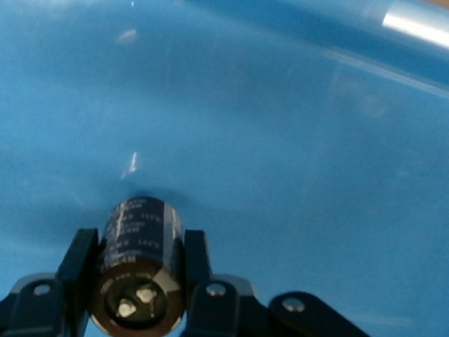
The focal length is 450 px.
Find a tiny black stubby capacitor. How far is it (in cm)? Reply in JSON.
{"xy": [139, 266], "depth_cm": 12.9}
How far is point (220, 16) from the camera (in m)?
0.17
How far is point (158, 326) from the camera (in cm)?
13.2
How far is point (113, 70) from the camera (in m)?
0.17
